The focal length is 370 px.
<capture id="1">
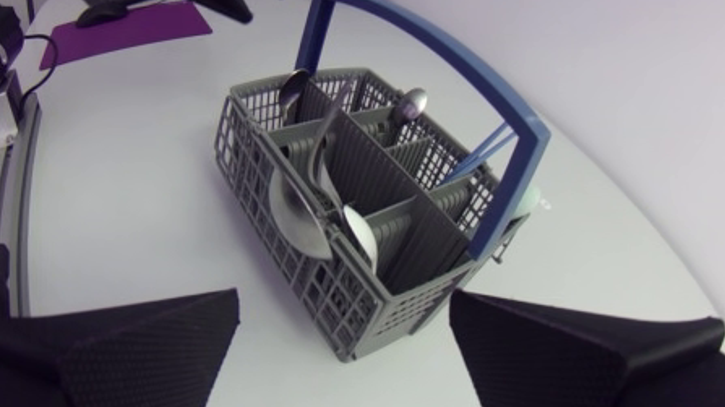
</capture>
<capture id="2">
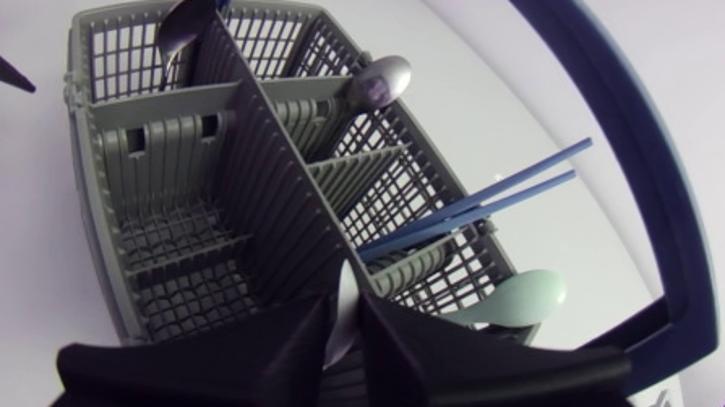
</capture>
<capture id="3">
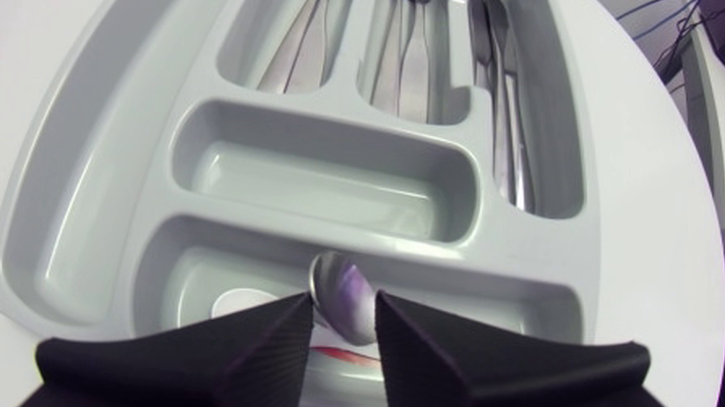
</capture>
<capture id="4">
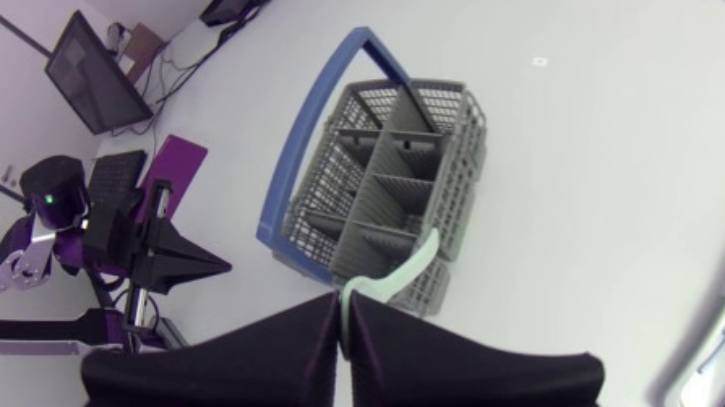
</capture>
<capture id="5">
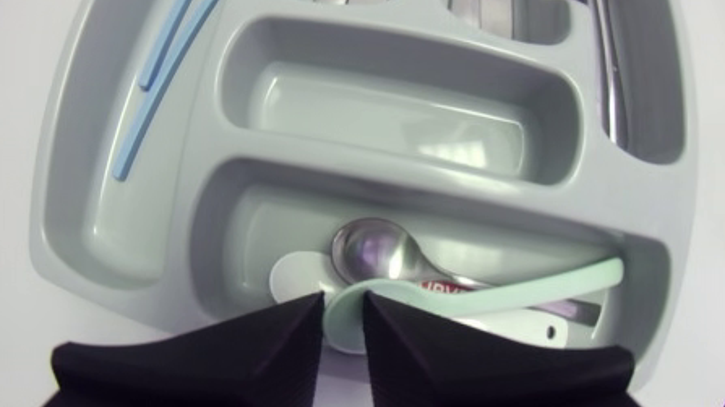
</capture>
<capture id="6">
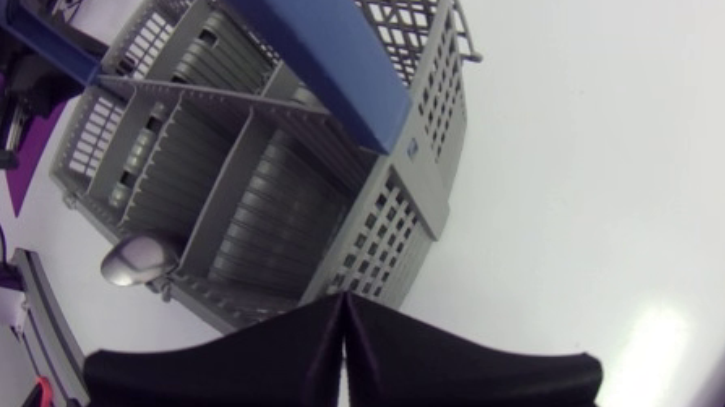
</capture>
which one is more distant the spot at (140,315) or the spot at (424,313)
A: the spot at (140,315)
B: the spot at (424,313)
A: the spot at (140,315)
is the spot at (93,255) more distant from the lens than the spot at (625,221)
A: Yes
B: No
A: Yes
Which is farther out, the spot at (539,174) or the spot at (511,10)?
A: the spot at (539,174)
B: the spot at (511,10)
B: the spot at (511,10)
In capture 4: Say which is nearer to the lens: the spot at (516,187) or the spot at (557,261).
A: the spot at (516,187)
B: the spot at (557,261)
B: the spot at (557,261)
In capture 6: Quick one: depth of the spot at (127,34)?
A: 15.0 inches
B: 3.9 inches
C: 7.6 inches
C: 7.6 inches
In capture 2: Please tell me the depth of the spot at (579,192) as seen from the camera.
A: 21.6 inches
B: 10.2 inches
A: 21.6 inches
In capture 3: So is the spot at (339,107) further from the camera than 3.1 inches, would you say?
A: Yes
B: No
A: Yes
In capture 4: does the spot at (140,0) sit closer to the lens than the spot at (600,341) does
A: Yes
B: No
B: No
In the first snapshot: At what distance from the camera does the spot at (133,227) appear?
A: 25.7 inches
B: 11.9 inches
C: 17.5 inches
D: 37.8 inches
B: 11.9 inches
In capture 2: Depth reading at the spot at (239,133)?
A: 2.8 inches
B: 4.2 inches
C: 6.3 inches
C: 6.3 inches
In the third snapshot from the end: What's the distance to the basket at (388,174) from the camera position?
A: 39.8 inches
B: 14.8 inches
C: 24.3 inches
B: 14.8 inches
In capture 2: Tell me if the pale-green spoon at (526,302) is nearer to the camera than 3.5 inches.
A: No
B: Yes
A: No
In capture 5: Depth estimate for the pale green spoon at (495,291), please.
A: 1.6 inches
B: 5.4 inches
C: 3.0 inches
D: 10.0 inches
B: 5.4 inches
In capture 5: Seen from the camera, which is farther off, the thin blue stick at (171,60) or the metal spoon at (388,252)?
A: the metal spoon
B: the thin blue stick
B: the thin blue stick
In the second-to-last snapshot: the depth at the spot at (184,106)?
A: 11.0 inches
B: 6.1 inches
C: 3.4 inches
B: 6.1 inches
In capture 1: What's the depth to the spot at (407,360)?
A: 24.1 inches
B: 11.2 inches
B: 11.2 inches
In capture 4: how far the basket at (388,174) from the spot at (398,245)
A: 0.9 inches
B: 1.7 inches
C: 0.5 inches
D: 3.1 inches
D: 3.1 inches
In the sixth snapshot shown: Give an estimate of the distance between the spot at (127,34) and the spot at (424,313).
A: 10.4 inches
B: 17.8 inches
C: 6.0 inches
A: 10.4 inches
